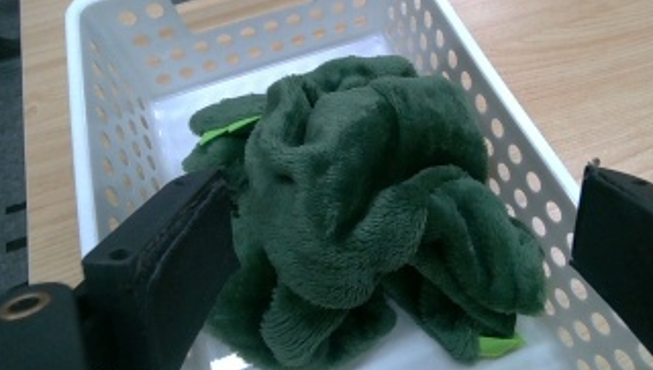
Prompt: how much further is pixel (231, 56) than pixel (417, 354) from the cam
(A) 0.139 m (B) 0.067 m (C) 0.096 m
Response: (B)

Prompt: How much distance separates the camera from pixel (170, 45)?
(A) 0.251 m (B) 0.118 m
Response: (A)

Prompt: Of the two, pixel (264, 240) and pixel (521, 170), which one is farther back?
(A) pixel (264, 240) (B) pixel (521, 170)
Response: (B)

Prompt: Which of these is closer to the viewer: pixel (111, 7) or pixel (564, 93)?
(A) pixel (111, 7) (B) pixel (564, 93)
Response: (A)

